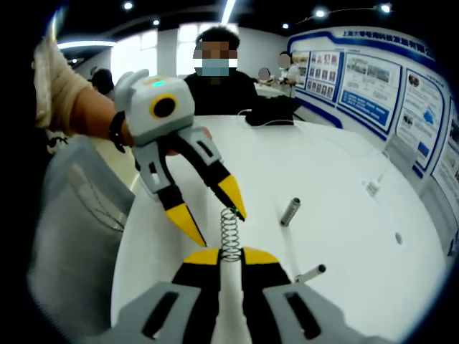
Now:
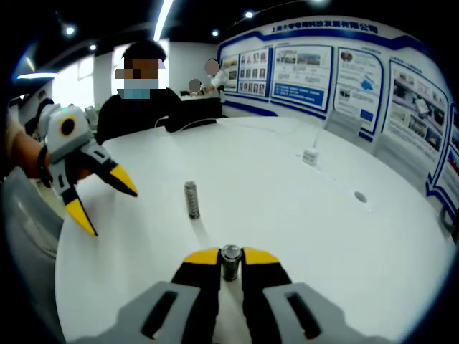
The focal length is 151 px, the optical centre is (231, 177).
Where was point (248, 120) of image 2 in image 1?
[323, 130]
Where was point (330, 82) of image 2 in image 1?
[396, 103]
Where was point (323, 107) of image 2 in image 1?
[385, 128]
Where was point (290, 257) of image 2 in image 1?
[342, 273]
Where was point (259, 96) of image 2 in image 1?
[326, 99]
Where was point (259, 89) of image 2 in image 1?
[327, 91]
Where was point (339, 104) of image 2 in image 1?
[401, 130]
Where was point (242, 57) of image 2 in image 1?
[313, 55]
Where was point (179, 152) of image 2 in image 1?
[264, 152]
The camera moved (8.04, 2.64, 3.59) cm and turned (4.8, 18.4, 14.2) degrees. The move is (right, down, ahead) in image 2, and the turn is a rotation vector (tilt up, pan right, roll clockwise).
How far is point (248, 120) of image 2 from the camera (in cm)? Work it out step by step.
In image 1: (323, 130)
Lens distortion: too large to triangulate
Depth by eye ≈ 71.7 cm
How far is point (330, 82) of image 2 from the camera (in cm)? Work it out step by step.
In image 1: (396, 103)
Lens distortion: too large to triangulate
Depth by eye ≈ 138.8 cm
